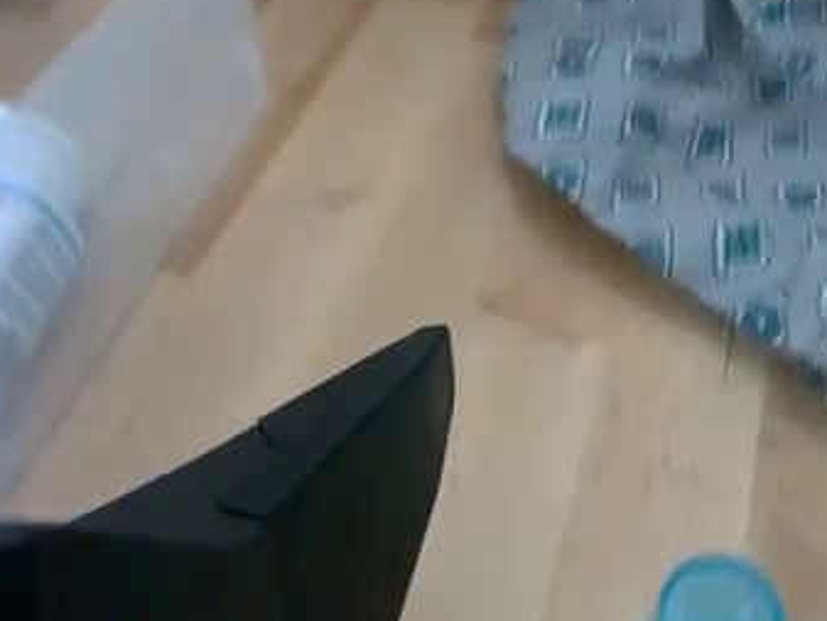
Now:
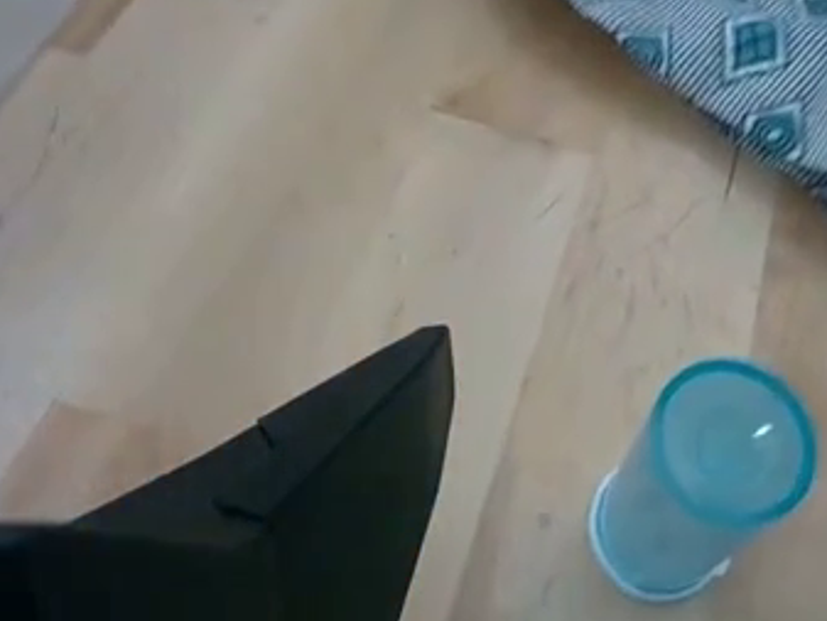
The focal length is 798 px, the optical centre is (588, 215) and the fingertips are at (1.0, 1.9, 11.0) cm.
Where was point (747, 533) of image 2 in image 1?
out of view
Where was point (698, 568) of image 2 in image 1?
out of view
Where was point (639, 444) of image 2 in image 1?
[653, 617]
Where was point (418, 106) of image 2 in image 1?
[465, 306]
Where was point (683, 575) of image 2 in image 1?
out of view
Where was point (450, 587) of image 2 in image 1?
out of view
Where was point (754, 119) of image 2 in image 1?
[745, 308]
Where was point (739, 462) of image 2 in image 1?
out of view
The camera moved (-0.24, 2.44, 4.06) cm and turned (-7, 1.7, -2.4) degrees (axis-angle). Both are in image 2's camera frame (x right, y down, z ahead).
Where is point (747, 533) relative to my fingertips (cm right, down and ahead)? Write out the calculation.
In image 1: out of view, so can't triangulate
Depth by eye ≈ 10.1 cm
Right of the camera = (x − centre x) × depth / focal length = (747 − 588) × 10.1 / 798 = 2.0 cm
Down from the camera = (y − centre y) × depth / focal length = (533 − 215) × 10.1 / 798 = 4.0 cm
Offset = (right, down, depth) − fingertips = (2.0, 4.0, 10.1) − (1.0, 1.9, 11.0) = (1.0, 2.1, -0.9) cm
Between the fingers? maybe
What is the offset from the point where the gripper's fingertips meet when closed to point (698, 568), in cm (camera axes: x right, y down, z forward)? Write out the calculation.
In image 1: out of view, so can't triangulate
Depth by eye ≈ 12.2 cm
Right of the camera = (x − centre x) × depth / focal length = (698 − 588) × 12.2 / 798 = 1.7 cm
Down from the camera = (y − centre y) × depth / focal length = (568 − 215) × 12.2 / 798 = 5.4 cm
Offset = (right, down, depth) − fingertips = (1.7, 5.4, 12.2) − (1.0, 1.9, 11.0) = (0.7, 3.5, 1.2) cm
Between the fingers? no
